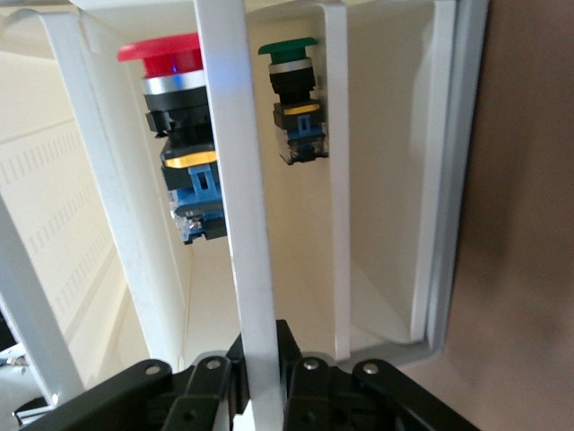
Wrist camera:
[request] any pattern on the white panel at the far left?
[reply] Yes, it has faint rows of short parallel marks that look like slots.
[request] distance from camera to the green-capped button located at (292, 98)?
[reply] 22.6 cm
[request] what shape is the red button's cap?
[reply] round and flared, like a mushroom head
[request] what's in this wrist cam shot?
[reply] A black gripper in front of a white divided rack or bin holding two push-button switches, one red and one green, with a brown surface to the right.
